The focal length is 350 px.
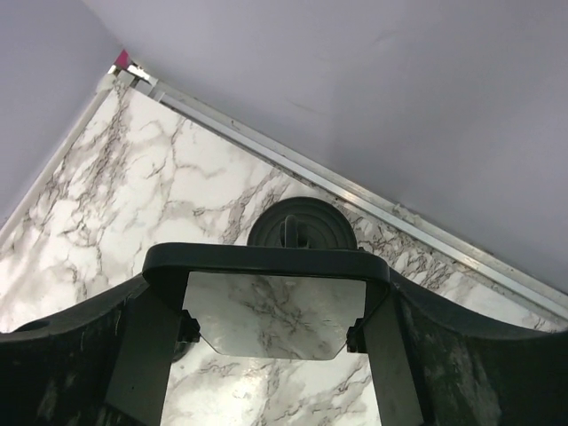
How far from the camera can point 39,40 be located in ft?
1.111

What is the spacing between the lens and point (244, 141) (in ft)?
1.309

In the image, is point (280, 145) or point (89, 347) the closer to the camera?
point (89, 347)

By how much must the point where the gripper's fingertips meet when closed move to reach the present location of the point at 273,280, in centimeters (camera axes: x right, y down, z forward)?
(0.2, -0.1, -4.9)

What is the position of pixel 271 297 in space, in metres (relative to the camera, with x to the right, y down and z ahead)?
(-0.005, 0.027, 0.114)

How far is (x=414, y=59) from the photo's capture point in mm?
188

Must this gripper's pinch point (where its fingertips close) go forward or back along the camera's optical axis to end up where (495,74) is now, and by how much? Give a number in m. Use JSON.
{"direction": "forward", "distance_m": 0.020}

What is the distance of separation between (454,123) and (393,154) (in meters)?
0.082

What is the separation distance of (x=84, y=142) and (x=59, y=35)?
0.368 ft

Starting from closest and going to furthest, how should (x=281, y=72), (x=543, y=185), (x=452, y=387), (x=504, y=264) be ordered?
(x=452, y=387)
(x=543, y=185)
(x=281, y=72)
(x=504, y=264)

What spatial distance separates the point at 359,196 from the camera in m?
0.381

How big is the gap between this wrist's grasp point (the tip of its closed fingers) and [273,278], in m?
0.050

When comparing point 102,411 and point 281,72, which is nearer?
point 102,411

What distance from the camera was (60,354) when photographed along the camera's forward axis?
65 millimetres

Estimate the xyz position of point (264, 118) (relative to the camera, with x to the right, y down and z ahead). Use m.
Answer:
(-0.023, -0.105, 0.380)

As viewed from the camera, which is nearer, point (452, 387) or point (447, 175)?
point (452, 387)

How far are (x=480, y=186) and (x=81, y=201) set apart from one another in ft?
1.329

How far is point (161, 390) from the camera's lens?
114 mm

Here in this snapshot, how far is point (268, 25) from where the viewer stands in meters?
0.229

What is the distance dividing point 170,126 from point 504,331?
15.70 inches

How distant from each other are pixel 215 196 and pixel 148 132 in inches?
4.46

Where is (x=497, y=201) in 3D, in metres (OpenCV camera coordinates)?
(0.169, -0.011, 0.276)

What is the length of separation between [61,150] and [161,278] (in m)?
0.395

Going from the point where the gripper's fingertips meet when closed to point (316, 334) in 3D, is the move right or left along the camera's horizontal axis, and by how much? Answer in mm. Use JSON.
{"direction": "right", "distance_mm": 19}

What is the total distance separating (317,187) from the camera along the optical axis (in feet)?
1.244

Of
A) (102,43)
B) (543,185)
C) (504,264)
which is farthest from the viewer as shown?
(102,43)

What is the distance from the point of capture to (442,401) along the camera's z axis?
0.068 meters
